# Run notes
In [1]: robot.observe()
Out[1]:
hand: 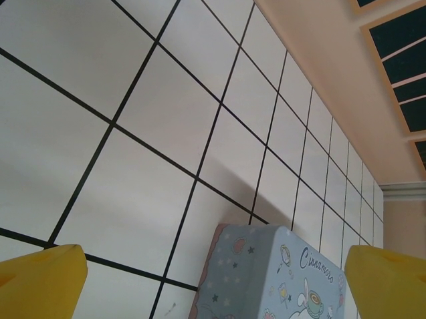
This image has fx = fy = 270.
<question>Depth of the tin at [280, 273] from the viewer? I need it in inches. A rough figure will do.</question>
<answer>approx. 9 inches</answer>
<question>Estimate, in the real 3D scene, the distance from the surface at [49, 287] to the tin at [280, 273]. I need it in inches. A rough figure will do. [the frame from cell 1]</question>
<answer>approx. 8 inches</answer>
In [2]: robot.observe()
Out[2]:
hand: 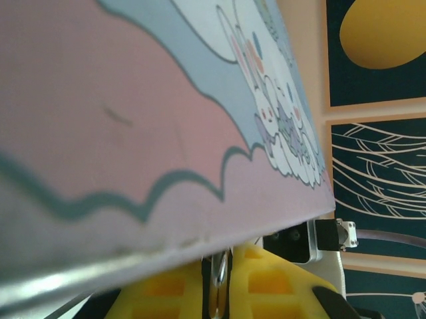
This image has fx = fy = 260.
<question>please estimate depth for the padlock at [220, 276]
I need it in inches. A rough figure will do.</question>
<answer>approx. 3 inches</answer>
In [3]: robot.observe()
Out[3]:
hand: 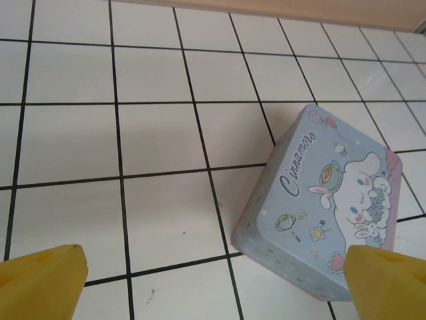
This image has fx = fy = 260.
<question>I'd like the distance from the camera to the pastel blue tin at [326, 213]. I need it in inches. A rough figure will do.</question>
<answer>approx. 9 inches</answer>
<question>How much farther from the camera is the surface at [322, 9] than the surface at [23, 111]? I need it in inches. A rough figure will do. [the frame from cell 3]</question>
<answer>approx. 9 inches</answer>
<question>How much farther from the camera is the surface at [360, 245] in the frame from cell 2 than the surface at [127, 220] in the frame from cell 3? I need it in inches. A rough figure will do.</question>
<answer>14 inches</answer>
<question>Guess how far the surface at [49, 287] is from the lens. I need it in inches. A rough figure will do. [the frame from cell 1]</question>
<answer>approx. 3 inches</answer>
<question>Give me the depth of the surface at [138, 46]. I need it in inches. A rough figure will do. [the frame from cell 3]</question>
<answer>approx. 15 inches</answer>
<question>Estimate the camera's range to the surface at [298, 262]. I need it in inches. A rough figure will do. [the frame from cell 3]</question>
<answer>approx. 9 inches</answer>
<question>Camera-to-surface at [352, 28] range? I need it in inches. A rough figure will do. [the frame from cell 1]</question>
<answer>approx. 17 inches</answer>
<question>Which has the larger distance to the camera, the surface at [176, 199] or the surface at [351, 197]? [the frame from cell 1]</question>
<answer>the surface at [351, 197]</answer>
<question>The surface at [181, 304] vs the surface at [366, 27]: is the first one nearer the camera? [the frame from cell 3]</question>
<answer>yes</answer>
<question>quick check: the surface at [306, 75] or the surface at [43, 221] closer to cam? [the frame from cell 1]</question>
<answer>the surface at [43, 221]</answer>
